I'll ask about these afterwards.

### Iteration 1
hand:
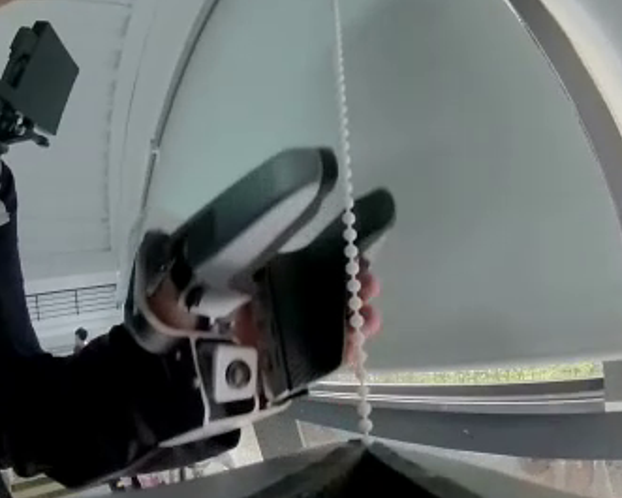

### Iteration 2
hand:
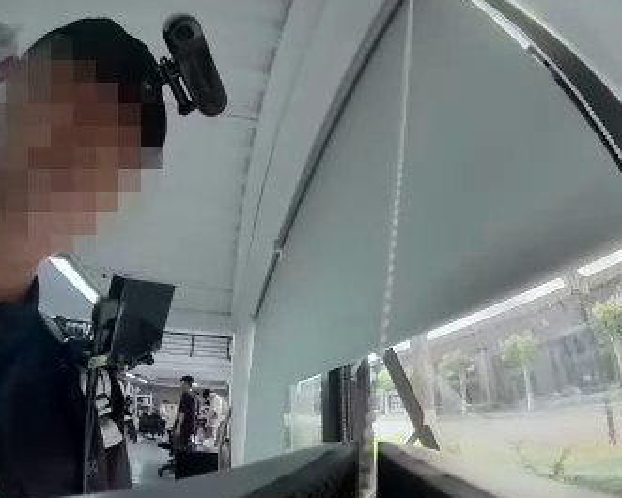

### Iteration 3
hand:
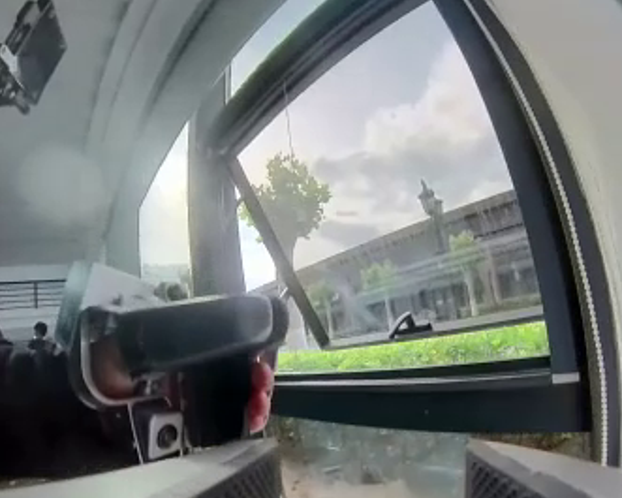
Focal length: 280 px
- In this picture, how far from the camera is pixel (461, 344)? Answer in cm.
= 63.8
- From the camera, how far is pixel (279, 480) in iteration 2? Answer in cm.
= 6.4
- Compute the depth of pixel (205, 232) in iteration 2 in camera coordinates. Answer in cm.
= 252.7
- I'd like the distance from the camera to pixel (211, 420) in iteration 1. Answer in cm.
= 13.2
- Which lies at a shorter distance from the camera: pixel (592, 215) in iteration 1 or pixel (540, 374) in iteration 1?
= pixel (592, 215) in iteration 1
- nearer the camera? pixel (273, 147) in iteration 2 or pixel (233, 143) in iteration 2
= pixel (273, 147) in iteration 2
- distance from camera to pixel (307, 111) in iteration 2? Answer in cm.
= 121.6
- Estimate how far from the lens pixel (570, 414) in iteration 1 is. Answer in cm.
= 19.1
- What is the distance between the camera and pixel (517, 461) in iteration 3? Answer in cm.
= 5.7
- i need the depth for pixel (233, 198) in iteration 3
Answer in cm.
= 101.1
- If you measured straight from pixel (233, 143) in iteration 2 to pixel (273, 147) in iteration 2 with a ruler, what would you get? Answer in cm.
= 38.3
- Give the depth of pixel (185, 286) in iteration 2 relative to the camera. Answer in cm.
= 343.7
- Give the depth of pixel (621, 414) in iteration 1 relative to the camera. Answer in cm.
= 14.6
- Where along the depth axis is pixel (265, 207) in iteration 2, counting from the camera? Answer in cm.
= 184.4
